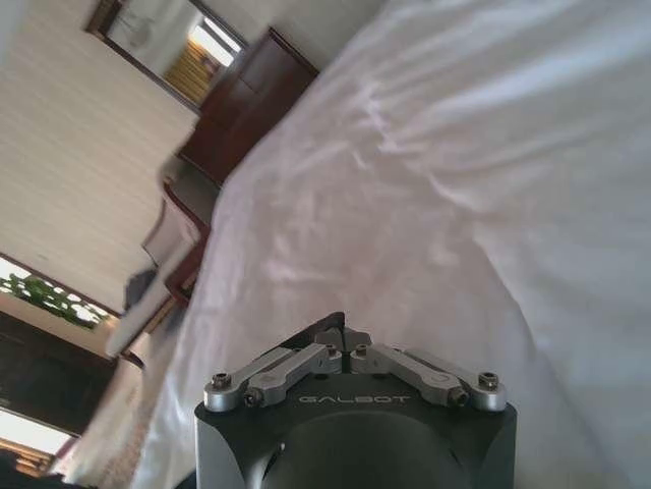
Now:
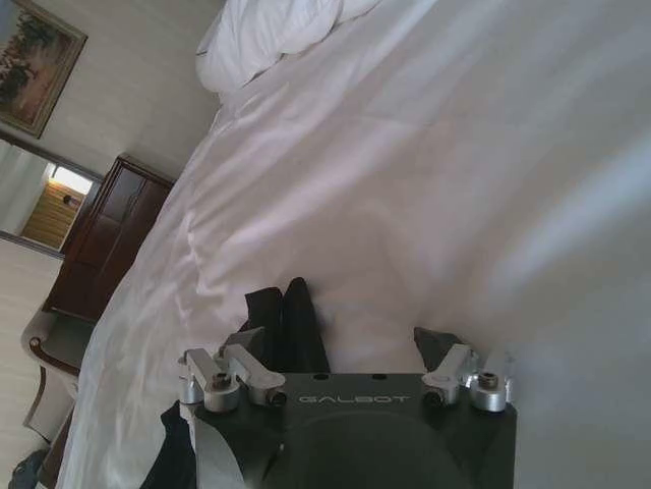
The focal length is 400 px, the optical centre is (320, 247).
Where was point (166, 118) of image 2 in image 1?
out of view
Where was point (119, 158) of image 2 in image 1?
[270, 27]
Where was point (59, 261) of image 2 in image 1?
[194, 115]
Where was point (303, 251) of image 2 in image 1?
[531, 119]
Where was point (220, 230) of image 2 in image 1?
[415, 99]
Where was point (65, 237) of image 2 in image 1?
[205, 94]
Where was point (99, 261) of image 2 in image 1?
[229, 124]
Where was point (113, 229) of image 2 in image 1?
[248, 97]
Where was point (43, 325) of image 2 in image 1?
[174, 168]
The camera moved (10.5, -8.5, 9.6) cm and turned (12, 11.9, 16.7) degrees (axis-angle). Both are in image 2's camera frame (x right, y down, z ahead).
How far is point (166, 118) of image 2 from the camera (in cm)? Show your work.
Match in image 1: out of view, so can't triangulate
Depth ≈ 304.1 cm
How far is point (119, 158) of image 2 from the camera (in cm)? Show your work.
Match in image 1: (270, 27)
Lens distortion: small
Corrected for the turn = (270, 27) rotated by (-12, -11.9, -16.7) degrees = (142, 150)
Parallax in x = 142 - 119 = 23 px
Pixels from centre = 142 - 320 = -178 px
Depth = (focal length · move right - pixels from centre · move ahead) / parallax = (400 · 10.5 - (-178) · 9.6) / 23 = (4200 - (-1708.8)) / 23 = 5908.8 / 23 = 256.9 cm
